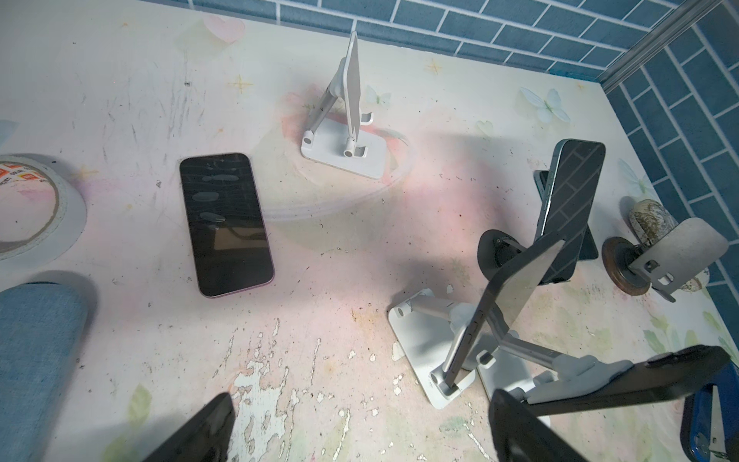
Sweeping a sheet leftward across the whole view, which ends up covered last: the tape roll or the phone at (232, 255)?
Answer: the tape roll
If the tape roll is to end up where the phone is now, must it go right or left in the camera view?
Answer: right
